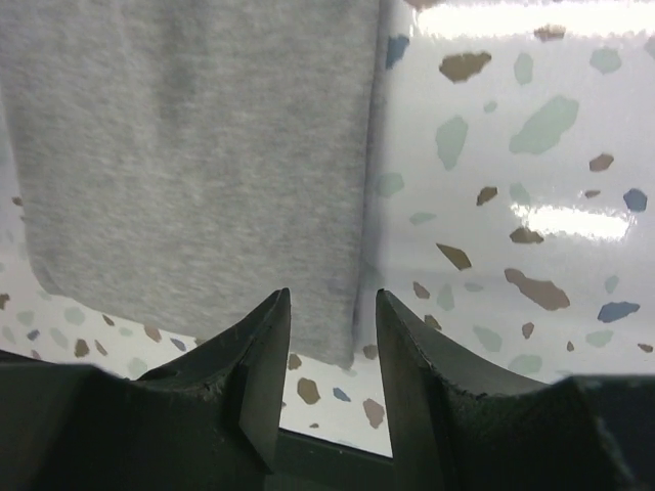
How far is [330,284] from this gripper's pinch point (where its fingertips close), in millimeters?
45

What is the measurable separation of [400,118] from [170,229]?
0.131 m

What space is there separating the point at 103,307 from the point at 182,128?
0.125 metres

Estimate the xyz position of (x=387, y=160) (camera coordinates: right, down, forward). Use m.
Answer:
(0.023, -0.041, 0.181)

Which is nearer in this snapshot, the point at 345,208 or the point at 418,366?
the point at 418,366

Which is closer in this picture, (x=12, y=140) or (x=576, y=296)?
(x=576, y=296)

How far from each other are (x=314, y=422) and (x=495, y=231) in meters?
0.159

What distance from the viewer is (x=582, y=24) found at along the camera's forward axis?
0.144 meters

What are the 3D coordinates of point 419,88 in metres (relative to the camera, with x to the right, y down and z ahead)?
(0.035, -0.068, 0.167)

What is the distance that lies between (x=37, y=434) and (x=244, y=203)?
0.172m

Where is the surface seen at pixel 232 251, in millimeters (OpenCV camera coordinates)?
(-53, 0, 207)

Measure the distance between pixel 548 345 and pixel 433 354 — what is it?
0.130 m

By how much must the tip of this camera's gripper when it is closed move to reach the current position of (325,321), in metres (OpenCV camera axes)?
(-0.004, 0.017, 0.054)

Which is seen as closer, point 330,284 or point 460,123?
point 460,123

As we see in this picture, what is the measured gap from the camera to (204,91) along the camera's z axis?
0.184 m

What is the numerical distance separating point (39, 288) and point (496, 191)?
305mm

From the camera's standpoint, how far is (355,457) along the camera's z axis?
0.809 ft

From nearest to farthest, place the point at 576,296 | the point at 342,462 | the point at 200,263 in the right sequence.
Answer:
the point at 576,296 < the point at 200,263 < the point at 342,462

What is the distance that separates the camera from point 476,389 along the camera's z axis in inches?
2.51

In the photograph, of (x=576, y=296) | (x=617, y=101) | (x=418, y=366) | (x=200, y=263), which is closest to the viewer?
(x=418, y=366)

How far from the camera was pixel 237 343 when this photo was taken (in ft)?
0.303

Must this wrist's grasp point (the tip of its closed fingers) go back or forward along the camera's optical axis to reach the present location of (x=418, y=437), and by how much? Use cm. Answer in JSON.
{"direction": "back", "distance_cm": 7.3}

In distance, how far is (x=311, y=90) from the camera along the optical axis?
170 millimetres

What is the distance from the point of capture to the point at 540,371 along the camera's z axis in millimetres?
194

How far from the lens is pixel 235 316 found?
214 millimetres

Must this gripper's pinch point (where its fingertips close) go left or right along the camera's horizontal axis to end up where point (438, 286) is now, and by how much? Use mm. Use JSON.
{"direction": "right", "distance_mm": 51}

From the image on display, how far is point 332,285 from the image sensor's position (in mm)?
194
